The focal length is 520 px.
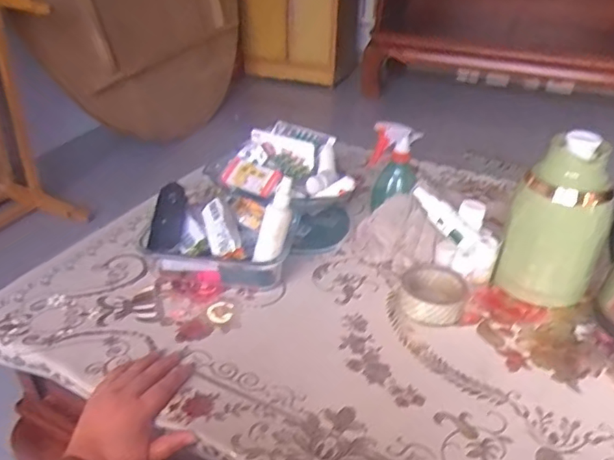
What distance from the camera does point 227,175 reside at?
90.5 cm

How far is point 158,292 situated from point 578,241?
0.582m

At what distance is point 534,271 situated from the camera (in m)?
0.736

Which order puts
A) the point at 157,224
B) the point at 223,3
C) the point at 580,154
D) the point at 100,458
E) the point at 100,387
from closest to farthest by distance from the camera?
1. the point at 100,458
2. the point at 100,387
3. the point at 580,154
4. the point at 157,224
5. the point at 223,3

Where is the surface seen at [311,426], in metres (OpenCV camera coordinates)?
(0.005, 0.213, 0.559)

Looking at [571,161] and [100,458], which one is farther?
[571,161]

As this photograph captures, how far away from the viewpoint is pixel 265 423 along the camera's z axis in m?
0.560

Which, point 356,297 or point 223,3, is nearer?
point 356,297

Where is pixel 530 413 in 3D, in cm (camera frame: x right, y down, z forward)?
(25.3, 20.7, 57.7)

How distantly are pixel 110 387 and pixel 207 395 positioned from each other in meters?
0.106

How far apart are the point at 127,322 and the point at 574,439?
557 mm

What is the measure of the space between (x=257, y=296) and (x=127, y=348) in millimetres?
185

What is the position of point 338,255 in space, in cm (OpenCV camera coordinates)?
(5.0, 4.1, 83.0)

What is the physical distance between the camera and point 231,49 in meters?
2.628

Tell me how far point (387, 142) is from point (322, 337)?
333mm

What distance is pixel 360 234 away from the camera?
861 mm

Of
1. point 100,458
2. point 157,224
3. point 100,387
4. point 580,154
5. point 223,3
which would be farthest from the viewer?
point 223,3

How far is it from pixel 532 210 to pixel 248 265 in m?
0.395

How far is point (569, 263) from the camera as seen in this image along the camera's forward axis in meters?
0.705

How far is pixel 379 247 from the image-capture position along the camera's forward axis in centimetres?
79.1

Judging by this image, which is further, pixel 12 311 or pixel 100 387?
pixel 12 311

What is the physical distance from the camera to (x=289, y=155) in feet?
3.063

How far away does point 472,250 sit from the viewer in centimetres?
73.5
